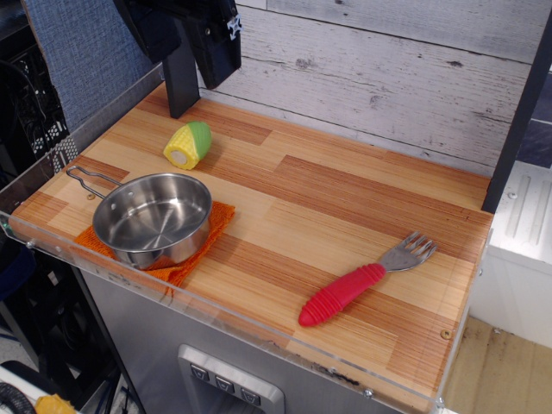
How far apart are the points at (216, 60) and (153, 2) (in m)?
0.049
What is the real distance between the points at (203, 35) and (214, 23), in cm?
0.8
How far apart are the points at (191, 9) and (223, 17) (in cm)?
2.5
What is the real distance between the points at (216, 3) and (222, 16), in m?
0.008
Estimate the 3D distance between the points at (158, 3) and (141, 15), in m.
0.024
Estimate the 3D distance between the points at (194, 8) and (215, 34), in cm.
1.9
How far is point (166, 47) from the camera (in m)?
0.344
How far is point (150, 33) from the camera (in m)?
0.329
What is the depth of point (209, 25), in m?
0.274
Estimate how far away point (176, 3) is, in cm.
28.9
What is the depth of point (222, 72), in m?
0.311
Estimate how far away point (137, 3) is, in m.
0.313
